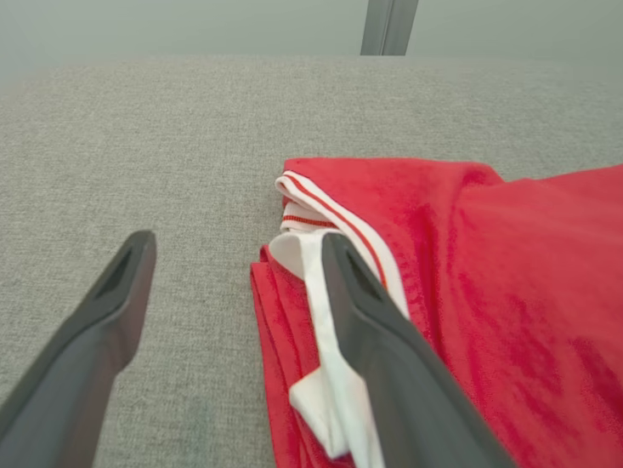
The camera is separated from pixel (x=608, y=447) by 0.125 m.
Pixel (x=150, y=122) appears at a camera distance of 0.271 m.
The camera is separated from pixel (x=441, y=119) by 0.290 m.
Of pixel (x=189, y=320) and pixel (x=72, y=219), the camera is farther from pixel (x=72, y=219).
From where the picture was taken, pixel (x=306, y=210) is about 0.191 m away.
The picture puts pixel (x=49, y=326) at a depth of 0.157 m.
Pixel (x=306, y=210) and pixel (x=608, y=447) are 0.124 m apart.
